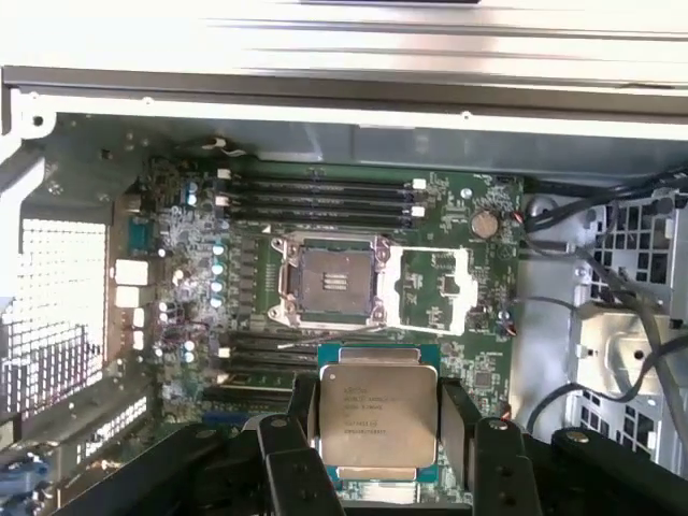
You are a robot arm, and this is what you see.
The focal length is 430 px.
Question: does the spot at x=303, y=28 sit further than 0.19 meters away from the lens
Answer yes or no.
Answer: yes

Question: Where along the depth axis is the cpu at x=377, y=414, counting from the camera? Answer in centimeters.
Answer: 16 centimeters

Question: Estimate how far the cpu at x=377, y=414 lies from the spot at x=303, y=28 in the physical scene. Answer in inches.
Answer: 12 inches

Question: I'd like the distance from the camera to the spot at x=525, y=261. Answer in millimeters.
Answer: 350 millimeters

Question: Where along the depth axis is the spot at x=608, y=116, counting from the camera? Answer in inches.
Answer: 7 inches

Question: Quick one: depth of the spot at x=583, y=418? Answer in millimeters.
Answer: 343 millimeters

